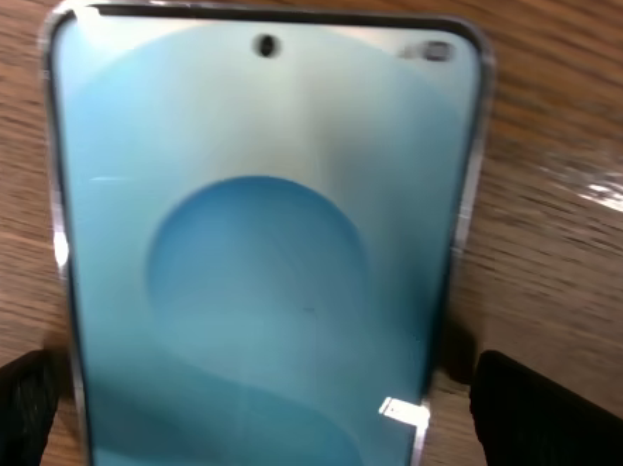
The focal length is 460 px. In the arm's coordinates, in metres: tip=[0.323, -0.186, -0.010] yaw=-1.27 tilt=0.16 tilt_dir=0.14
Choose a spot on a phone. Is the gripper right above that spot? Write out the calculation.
Phone: at (267, 128)
Where the gripper would land: (265, 375)
Offset right in the image: about -0.001 m
Offset up in the image: about 0.052 m
Image right, in the arm's axes = (cos(yaw), sin(yaw)) = (cos(-1.27), sin(-1.27)) = (0.296, -0.955)
Image up, in the arm's axes = (-sin(yaw), cos(yaw)) = (0.955, 0.296)
Move = offset right * image right + offset up * image up = -0.001 * (0.296, -0.955) + 0.052 * (0.955, 0.296) = (0.049, 0.016) m
Target = tip + move = (0.323, -0.186) + (0.049, 0.016) = (0.372, -0.170) m
Distance to move = sqrt(0.049^2 + 0.016^2) = 0.052 m
Lined up (within 0.02 m)? 0.052 >= 0.02, so no
